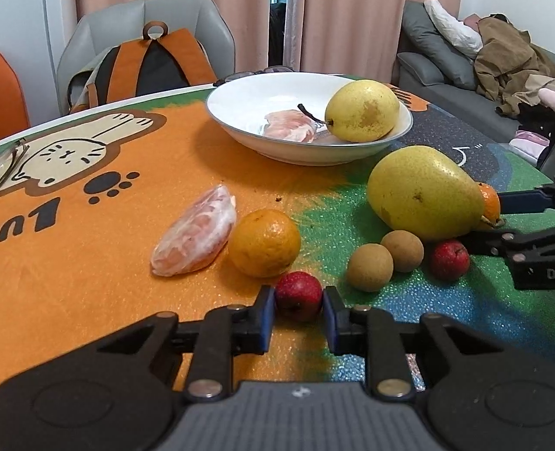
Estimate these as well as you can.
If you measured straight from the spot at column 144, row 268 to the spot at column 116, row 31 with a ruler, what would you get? Roughly 77.5 centimetres.
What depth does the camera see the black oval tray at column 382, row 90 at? I can't find the black oval tray in this picture.
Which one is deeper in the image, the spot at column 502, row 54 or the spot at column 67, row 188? The spot at column 502, row 54 is deeper.
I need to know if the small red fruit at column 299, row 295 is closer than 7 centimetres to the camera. no
